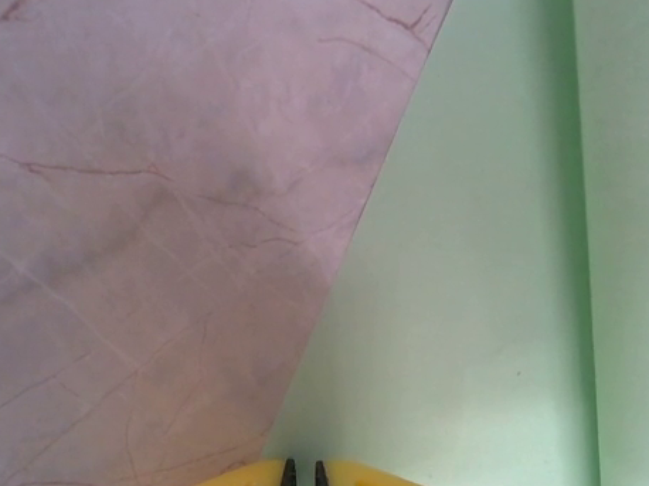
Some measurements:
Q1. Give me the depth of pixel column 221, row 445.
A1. About 85mm from the camera.

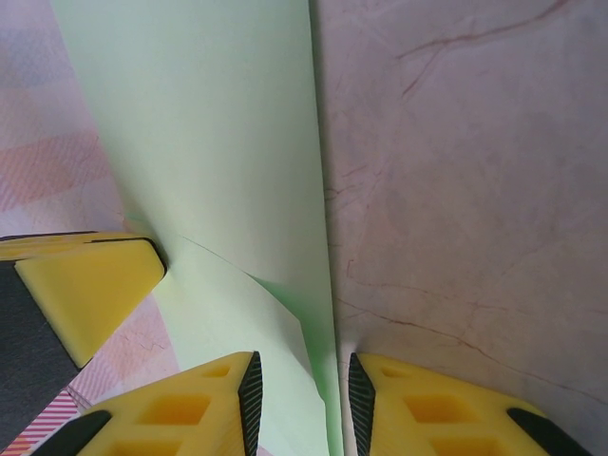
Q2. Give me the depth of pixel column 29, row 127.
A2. About 174mm from the camera.

